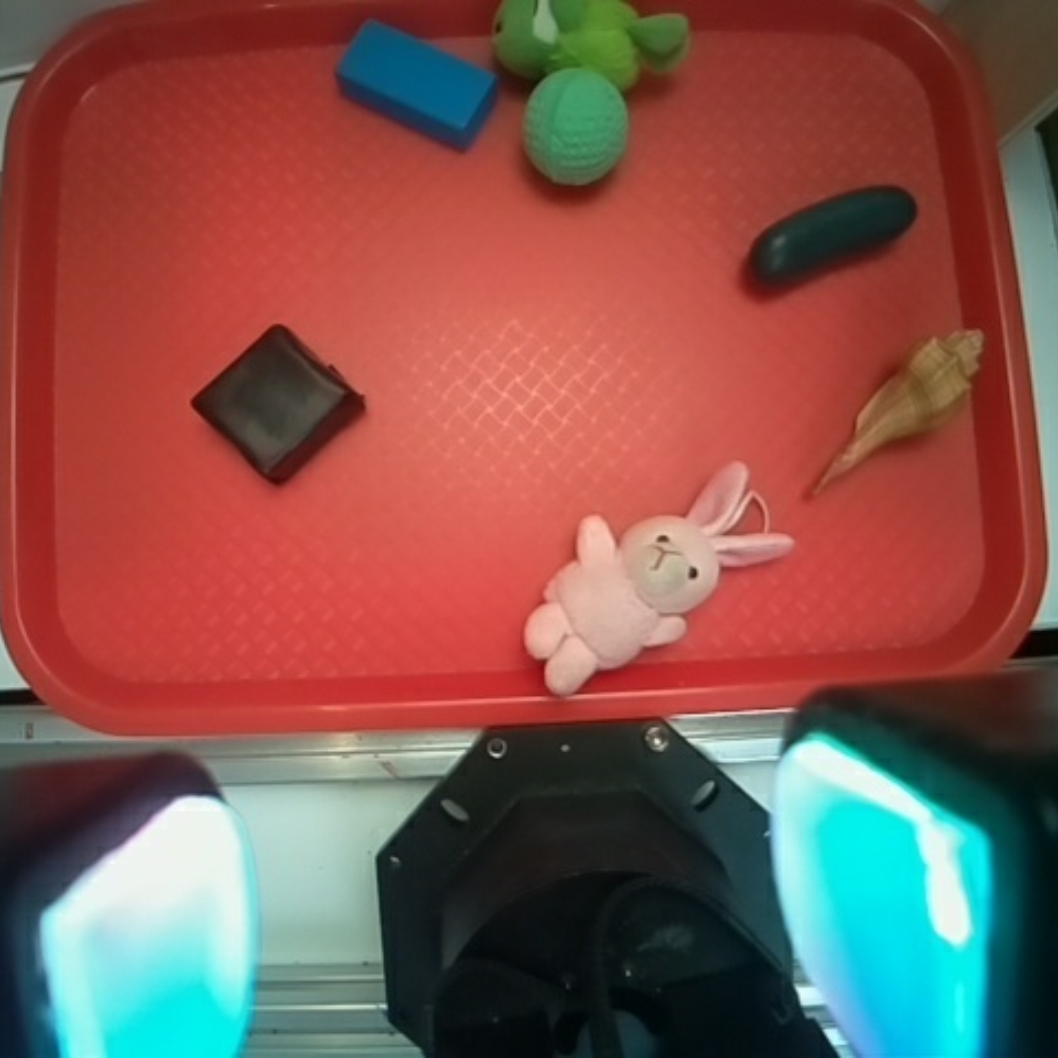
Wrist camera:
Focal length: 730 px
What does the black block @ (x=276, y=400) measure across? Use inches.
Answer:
~1.7 inches.
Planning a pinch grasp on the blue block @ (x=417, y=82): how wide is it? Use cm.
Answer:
~3.5 centimetres.
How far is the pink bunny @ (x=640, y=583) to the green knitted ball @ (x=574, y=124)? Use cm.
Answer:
~16.6 centimetres.
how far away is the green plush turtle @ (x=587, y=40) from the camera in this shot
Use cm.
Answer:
~26.2 centimetres.
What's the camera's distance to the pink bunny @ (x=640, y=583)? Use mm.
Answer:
~249 millimetres.
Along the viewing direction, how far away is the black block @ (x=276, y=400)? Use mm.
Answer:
~260 millimetres.
